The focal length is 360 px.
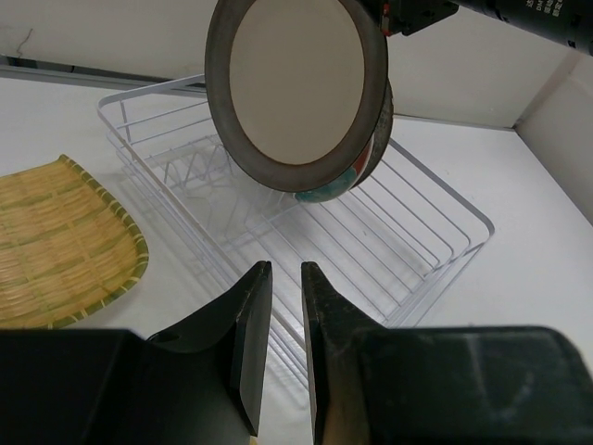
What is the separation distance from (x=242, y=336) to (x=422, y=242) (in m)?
0.524

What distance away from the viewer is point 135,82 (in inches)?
24.01

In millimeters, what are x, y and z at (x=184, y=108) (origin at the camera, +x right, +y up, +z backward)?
(-187, 196, -591)

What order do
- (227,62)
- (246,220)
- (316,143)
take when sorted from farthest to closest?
1. (246,220)
2. (227,62)
3. (316,143)

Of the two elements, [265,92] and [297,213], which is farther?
[297,213]

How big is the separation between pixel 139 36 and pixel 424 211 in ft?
1.775

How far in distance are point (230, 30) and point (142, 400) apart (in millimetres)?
390

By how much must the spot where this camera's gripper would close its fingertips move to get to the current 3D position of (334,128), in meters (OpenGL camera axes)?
(0.038, 0.105, -0.175)

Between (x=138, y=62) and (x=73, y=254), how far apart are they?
0.370 metres

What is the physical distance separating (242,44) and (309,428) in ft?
1.275

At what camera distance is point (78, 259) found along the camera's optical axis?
389mm

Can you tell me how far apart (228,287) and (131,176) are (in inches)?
8.22

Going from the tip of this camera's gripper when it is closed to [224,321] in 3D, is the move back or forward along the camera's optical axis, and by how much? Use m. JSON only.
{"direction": "back", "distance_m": 0.065}

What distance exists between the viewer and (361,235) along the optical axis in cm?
53.8

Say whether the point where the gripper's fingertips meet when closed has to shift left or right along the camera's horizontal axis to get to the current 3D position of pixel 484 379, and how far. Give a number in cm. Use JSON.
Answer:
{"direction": "right", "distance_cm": 2.2}

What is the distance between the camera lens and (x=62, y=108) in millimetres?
526

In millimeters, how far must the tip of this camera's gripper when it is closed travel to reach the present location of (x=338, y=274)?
340

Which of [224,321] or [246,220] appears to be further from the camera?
[246,220]

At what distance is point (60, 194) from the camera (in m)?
0.416

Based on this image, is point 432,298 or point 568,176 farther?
point 568,176

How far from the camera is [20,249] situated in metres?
0.376

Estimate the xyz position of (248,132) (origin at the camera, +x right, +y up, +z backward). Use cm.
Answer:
(-5.3, 10.1, -38.3)

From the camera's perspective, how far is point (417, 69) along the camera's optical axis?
73.4cm

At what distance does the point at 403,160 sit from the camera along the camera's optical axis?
2.246 feet

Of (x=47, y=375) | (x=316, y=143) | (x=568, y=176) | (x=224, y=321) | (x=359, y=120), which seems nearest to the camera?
(x=47, y=375)

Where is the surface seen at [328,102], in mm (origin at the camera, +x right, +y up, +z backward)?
(26, 112, -322)

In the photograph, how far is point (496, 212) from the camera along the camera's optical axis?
66.5 cm
